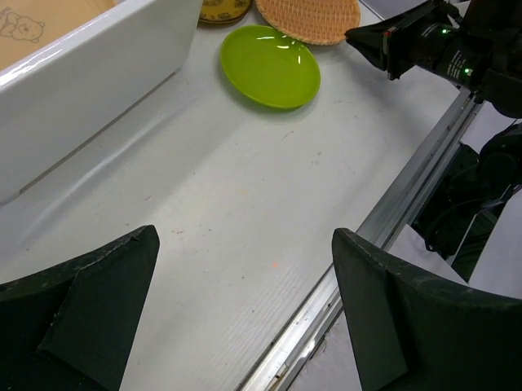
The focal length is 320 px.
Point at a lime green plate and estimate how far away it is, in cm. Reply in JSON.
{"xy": [272, 66], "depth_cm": 47.4}
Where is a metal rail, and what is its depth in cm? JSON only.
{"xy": [383, 220], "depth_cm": 44.1}
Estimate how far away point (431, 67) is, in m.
0.418
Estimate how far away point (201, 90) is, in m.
0.432
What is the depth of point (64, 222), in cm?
33.1
